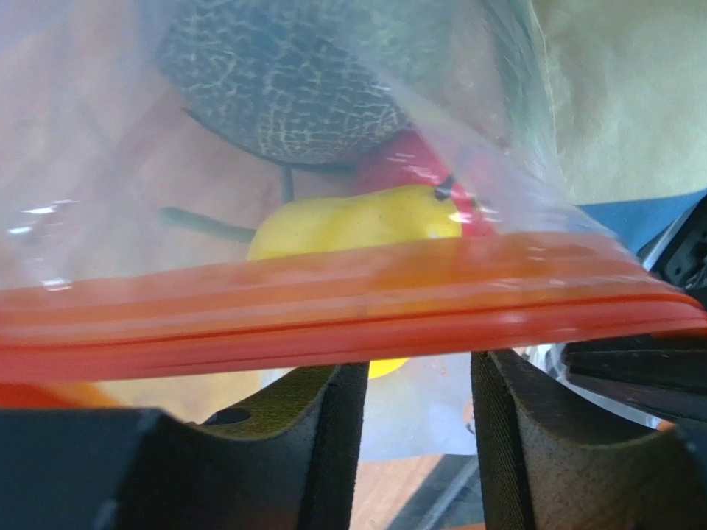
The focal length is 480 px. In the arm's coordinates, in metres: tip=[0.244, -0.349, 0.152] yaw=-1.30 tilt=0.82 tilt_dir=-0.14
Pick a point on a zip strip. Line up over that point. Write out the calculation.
Zip strip: pixel (332, 315)
Going straight down, the gripper lands at: (326, 270)
Gap right in the image: about -0.037 m
Gap up in the image: about 0.019 m, ignoring height (the point only appears below the landing spot because of the viewpoint)
Image right, in the arm's axes = (cos(yaw), sin(yaw)) = (cos(-1.30), sin(-1.30)) = (0.267, -0.964)
Image up, in the arm's axes = (-sin(yaw), cos(yaw)) = (0.964, 0.267)
Move = gap right * image right + gap up * image up = -0.037 * (0.267, -0.964) + 0.019 * (0.964, 0.267) = (0.008, 0.041) m
New position = tip + move = (0.244, -0.349) + (0.008, 0.041) = (0.252, -0.308) m
Length of the move = sqrt(0.008^2 + 0.041^2) = 0.042 m
Lined up before the move (within 0.02 m)? 0.042 >= 0.02, so no
